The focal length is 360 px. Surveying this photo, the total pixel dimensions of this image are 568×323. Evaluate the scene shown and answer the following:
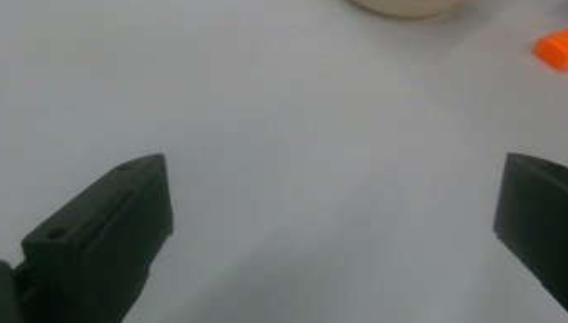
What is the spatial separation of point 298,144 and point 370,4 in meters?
0.130

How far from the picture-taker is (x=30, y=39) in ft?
0.702

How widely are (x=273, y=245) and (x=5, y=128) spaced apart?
0.454 feet

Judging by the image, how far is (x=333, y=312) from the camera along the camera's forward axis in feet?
0.426

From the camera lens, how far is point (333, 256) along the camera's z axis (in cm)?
14.2

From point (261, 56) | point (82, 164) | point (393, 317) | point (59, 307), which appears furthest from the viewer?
point (261, 56)

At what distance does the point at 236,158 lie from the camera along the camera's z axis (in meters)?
0.169

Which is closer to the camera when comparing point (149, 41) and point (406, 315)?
point (406, 315)

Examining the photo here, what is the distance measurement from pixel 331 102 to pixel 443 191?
72 millimetres

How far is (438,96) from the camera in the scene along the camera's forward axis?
0.201 m

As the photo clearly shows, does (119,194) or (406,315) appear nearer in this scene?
(119,194)

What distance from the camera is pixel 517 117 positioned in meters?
0.193

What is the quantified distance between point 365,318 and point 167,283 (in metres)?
0.071

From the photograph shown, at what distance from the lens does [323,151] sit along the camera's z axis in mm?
173

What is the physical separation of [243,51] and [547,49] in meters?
0.192

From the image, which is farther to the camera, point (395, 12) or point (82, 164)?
point (395, 12)

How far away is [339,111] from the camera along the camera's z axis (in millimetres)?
190

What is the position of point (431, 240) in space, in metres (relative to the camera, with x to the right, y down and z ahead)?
(0.061, 0.032, 0.148)

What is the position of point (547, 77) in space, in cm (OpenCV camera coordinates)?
(16.4, -5.2, 21.6)

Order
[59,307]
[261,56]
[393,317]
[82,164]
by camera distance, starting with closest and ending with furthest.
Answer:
[59,307], [393,317], [82,164], [261,56]

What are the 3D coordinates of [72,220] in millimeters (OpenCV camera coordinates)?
(-36, 10, 64)

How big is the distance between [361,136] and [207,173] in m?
0.077

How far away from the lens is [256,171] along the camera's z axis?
0.164m
